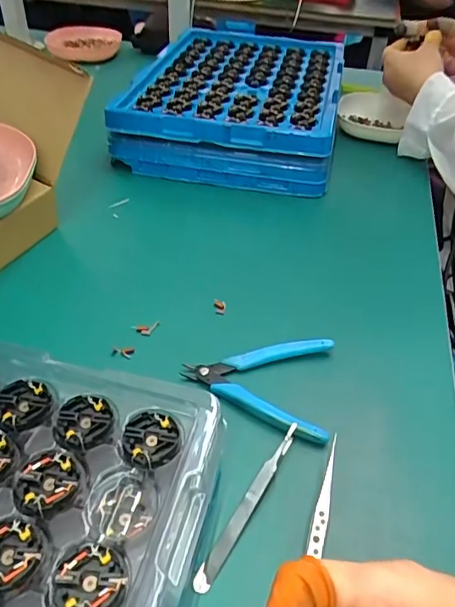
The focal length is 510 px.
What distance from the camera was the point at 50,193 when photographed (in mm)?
505

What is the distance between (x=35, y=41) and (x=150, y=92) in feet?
1.589

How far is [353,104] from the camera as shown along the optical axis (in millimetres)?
745

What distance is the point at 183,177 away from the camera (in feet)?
2.070

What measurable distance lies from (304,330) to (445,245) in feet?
0.836

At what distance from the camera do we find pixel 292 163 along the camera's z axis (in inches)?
23.02

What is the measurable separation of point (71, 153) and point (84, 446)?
1.619 ft

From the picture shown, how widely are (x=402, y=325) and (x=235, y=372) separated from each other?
1.796 feet

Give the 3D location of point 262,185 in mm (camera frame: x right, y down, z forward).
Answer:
(42, -142, 611)

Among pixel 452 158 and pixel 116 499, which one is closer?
pixel 116 499

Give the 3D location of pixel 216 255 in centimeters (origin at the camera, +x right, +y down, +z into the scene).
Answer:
(-1.5, -6.9, 73.0)

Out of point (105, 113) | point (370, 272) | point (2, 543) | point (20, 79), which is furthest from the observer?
point (370, 272)

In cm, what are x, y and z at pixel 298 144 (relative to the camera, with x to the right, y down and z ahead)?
(8.0, -17.8, 56.8)

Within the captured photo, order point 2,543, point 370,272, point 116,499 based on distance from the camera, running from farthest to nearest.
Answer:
point 370,272 → point 116,499 → point 2,543

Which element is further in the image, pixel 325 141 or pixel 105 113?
pixel 105 113

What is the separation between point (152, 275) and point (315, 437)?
1.570ft

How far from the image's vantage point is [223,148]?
1.951 feet

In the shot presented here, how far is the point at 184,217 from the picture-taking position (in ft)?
2.251

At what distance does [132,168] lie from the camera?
0.640 meters

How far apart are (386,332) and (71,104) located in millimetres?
610

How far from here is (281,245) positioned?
27.68 inches

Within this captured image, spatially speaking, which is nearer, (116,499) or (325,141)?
(116,499)

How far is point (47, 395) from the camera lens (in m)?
0.307
